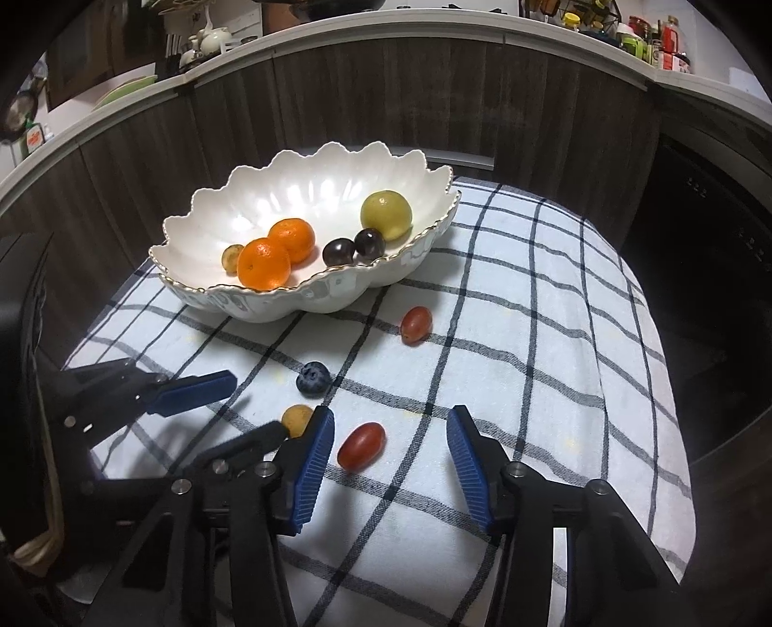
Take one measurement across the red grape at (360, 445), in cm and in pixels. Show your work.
Physical span ~ 2.0 cm
Endpoints: (349, 434), (376, 461)
Apparent span = sqrt((376 - 349)**2 + (461 - 434)**2) = 38 px
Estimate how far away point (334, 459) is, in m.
0.151
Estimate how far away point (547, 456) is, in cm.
13.9
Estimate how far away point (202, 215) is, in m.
0.262
